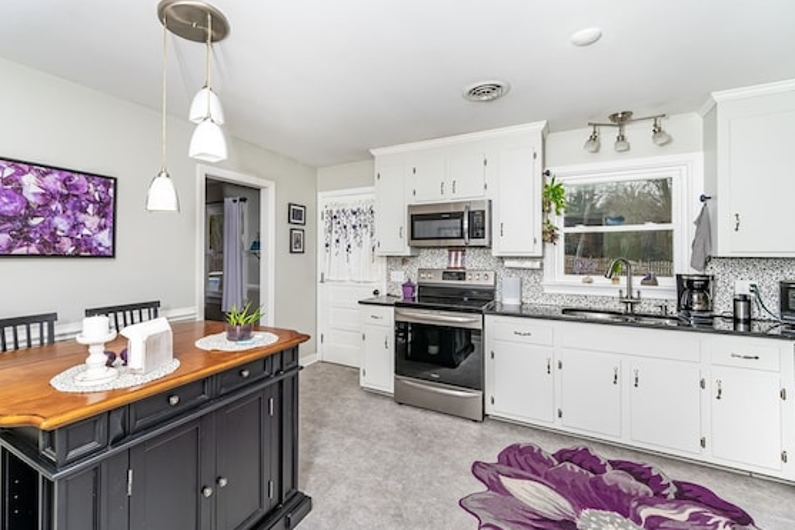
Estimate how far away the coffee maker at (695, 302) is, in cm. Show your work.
Edges: (696, 273), (696, 324)
Physical size ≈ 38.7 cm
Size in pixels = 324 − 273 = 51 px
Focal length ≈ 370 px
Depth = focal length × physical size ÷ size in pixels = 370 × 38.7 ÷ 51 = 280.8 cm
